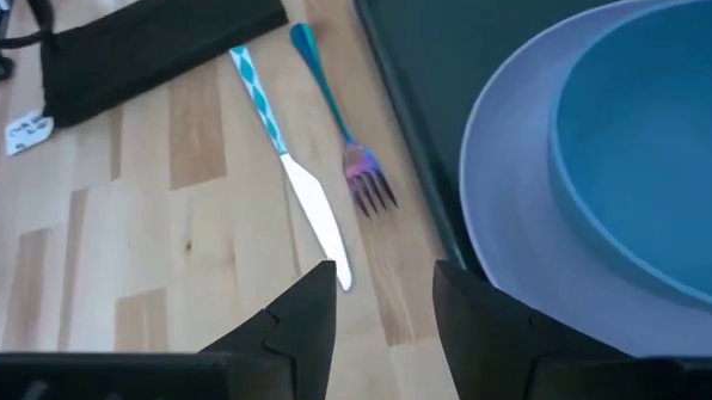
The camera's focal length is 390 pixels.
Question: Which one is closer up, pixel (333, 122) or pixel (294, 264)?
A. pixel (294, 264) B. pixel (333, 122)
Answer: A.

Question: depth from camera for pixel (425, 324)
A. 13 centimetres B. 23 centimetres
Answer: B.

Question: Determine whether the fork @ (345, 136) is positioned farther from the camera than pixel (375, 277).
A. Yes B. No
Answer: A.

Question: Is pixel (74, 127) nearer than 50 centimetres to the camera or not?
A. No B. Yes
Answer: B.

